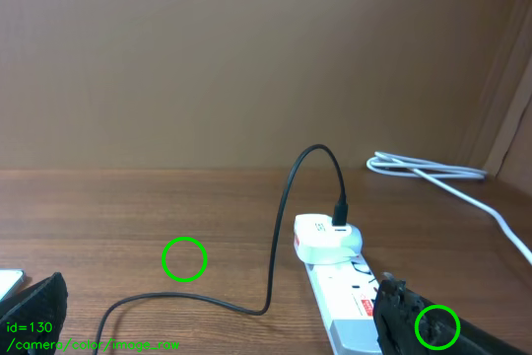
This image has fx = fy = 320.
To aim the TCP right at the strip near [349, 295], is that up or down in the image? Down
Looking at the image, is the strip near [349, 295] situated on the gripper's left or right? Right
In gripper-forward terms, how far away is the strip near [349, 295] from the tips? Approx. 16.3cm
